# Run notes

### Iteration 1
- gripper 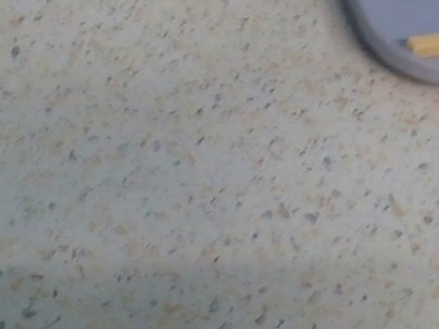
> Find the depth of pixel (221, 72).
I'd say 23.3 centimeters.
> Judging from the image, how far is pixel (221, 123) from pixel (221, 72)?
Looks like 2.7 centimeters.
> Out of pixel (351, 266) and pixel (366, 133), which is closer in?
Pixel (351, 266) is closer to the camera.
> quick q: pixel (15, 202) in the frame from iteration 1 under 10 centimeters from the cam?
no

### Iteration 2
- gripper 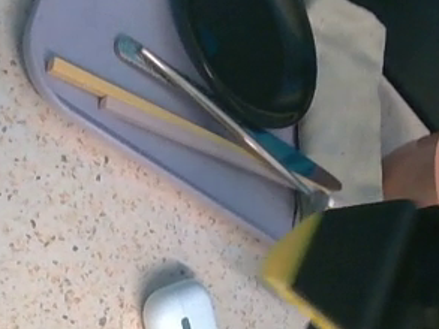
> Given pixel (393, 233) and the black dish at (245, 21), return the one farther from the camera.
The black dish at (245, 21).
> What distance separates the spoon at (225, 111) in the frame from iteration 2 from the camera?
Its depth is about 37.0 centimeters.
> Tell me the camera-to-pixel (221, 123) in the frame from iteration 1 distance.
Close to 21.7 centimeters.

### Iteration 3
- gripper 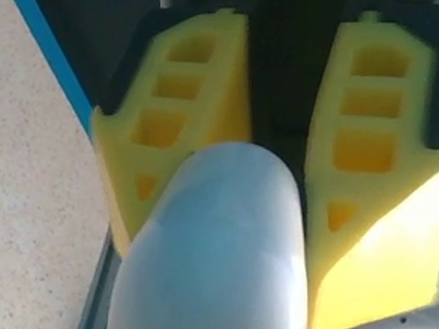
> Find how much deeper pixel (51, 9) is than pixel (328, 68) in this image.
The gap is 57.8 centimeters.
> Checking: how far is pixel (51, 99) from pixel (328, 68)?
~56.5 centimeters

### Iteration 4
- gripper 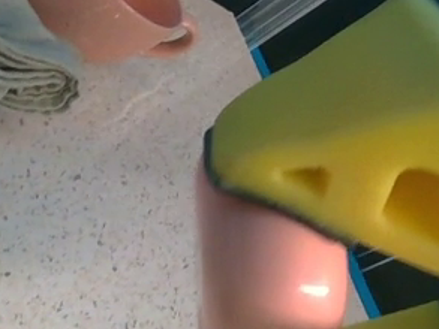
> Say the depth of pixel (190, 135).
Maybe 51.0 centimeters.
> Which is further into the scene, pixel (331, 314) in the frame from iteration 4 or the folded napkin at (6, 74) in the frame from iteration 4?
The folded napkin at (6, 74) in the frame from iteration 4 sits farther back.
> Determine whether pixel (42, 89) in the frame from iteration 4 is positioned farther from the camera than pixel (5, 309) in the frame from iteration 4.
yes
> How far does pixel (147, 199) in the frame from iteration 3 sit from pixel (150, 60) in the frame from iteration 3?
~3.7 centimeters
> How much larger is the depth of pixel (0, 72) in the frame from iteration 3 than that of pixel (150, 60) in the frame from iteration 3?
Just about 42.5 centimeters.
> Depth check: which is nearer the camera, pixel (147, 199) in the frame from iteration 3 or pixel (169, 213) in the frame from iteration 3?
pixel (169, 213) in the frame from iteration 3
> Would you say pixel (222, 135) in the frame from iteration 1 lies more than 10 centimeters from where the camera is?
yes
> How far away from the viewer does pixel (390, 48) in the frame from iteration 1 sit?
About 23.9 centimeters from the camera.
